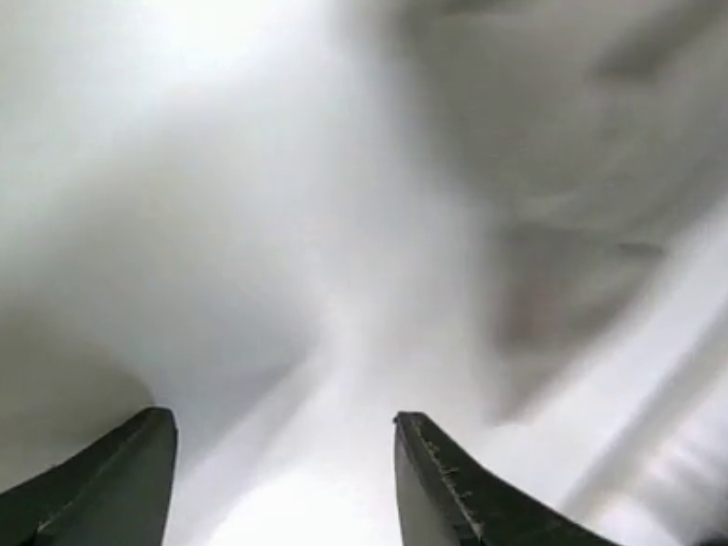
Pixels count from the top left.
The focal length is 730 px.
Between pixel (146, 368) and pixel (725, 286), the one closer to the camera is pixel (146, 368).
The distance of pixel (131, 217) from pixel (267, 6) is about 1.6 inches.
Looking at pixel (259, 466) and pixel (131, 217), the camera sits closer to pixel (131, 217).
